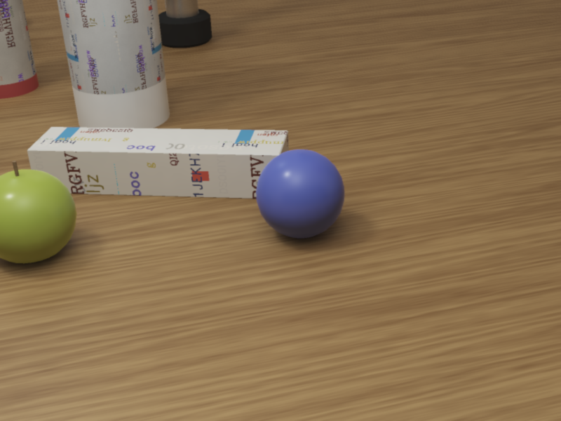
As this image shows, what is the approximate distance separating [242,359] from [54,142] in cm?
27.8

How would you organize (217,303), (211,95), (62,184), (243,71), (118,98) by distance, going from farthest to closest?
(243,71) → (211,95) → (118,98) → (62,184) → (217,303)

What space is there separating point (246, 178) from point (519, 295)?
0.22m

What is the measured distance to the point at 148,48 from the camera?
69.5cm

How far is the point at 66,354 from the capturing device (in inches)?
16.94

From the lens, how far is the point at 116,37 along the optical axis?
0.67 meters

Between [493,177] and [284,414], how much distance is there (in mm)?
307

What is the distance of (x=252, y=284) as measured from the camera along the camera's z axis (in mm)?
485

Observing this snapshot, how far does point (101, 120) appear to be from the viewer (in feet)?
2.33

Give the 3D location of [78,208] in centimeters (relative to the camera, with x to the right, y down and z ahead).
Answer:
(-15.4, -0.1, 58.7)

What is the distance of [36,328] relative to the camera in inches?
17.85

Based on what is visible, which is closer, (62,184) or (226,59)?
(62,184)

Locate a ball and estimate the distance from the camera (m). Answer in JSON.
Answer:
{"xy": [300, 194], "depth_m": 0.497}

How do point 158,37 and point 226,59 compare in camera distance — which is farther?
point 226,59

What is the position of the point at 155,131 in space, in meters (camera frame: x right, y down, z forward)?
(-0.101, -0.063, 0.617)

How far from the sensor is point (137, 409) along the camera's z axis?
0.39m

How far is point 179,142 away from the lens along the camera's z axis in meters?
0.59

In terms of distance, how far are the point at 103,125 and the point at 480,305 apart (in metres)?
0.41
